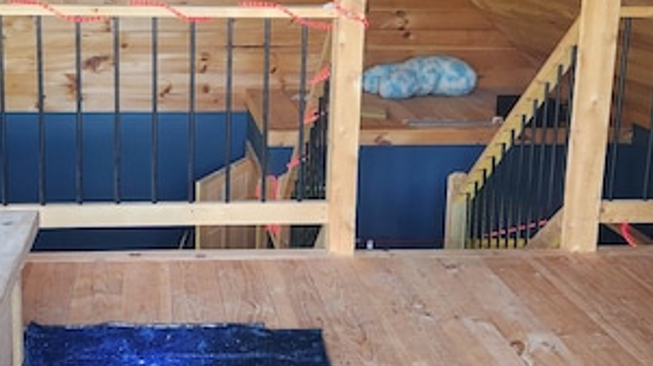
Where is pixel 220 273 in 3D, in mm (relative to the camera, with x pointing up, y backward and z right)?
(-307, -3158, -362)

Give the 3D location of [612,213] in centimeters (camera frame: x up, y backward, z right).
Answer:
(-11, -364, 106)

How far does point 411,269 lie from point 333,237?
0.97 feet

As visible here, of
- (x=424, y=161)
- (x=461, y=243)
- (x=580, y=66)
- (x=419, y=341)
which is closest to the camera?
(x=419, y=341)

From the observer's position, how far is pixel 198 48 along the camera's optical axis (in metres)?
5.88

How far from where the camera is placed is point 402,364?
263 centimetres

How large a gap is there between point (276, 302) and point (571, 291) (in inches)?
39.0

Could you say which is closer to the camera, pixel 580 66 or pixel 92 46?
pixel 580 66

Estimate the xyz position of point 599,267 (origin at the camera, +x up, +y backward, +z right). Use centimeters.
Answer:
(-29, -345, 96)

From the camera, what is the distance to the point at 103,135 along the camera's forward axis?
619 cm

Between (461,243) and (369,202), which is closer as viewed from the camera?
(461,243)

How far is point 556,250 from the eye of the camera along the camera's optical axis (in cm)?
358

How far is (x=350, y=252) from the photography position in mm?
3386

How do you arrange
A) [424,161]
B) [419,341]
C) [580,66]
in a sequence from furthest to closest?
[424,161] → [580,66] → [419,341]

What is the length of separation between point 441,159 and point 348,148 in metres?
2.38

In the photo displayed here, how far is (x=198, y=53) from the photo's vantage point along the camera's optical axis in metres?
5.91

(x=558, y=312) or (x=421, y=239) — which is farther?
(x=421, y=239)

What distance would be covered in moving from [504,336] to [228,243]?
329 centimetres

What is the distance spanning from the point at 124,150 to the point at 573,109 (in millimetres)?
3620

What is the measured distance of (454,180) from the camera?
15.2ft

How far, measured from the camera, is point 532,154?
16.3ft

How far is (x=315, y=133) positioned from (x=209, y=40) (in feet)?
3.98

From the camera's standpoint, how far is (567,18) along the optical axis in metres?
5.01
